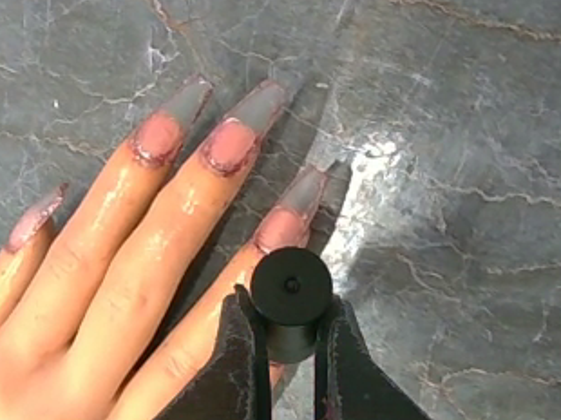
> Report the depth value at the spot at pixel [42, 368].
187 millimeters.
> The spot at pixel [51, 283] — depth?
184 millimeters.
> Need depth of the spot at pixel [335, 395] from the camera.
94 millimeters.
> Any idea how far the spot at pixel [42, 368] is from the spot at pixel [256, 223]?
68 millimeters.
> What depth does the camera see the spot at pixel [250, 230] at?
185 millimeters.
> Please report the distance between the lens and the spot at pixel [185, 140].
178 millimeters.
